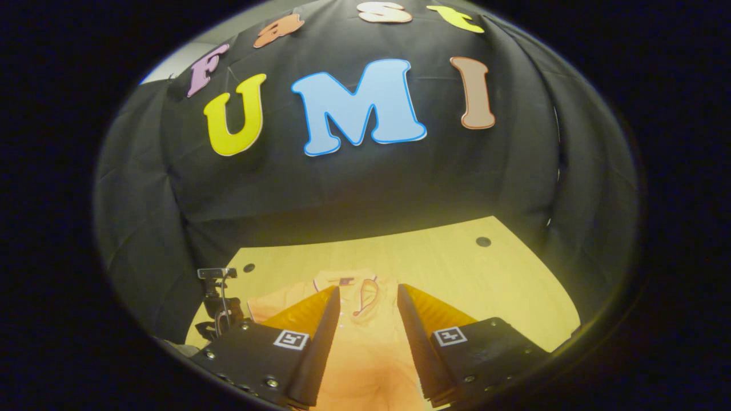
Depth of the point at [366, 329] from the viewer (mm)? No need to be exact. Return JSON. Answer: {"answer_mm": 296}
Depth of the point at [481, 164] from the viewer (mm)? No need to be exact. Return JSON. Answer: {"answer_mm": 509}
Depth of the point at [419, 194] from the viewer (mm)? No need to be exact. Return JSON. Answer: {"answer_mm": 572}
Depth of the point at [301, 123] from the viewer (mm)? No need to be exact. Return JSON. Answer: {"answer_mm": 459}
